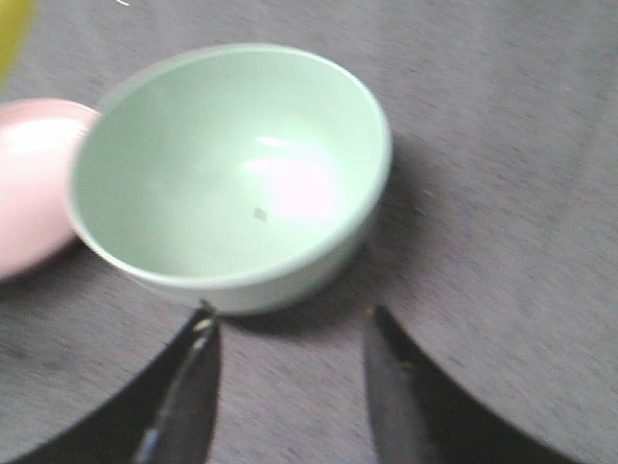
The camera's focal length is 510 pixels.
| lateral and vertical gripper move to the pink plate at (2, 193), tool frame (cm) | left by 24.1; down by 7.8 |
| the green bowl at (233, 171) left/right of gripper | left |
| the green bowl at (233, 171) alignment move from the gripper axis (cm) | left by 3.9; down by 4.7 |
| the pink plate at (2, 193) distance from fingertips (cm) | 41.0 |
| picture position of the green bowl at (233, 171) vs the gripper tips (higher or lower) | higher |
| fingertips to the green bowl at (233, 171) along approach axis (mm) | 285 |
